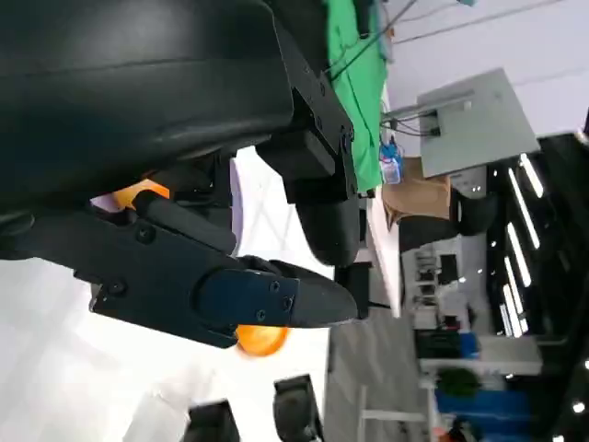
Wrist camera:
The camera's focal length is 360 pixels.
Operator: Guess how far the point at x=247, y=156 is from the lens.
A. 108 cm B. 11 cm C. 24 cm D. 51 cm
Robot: D
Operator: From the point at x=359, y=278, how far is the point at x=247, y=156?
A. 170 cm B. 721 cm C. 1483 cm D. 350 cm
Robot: A
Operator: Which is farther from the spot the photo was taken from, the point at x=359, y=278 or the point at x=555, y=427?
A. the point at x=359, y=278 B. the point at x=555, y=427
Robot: B
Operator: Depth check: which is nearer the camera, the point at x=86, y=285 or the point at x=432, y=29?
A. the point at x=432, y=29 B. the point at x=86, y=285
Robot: B
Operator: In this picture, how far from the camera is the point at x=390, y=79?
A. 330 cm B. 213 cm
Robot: B
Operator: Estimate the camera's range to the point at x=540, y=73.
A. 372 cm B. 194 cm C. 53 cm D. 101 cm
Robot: B
